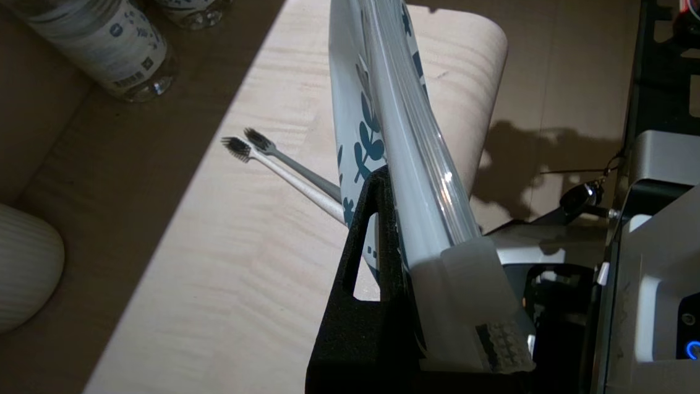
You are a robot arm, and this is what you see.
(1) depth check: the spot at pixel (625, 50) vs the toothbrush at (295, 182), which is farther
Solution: the spot at pixel (625, 50)
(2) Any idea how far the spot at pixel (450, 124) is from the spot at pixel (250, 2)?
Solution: roughly 240 mm
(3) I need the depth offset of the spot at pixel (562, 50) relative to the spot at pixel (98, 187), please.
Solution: roughly 854 mm
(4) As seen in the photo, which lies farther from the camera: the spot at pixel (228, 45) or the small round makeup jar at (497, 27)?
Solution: can't see any small round makeup jar
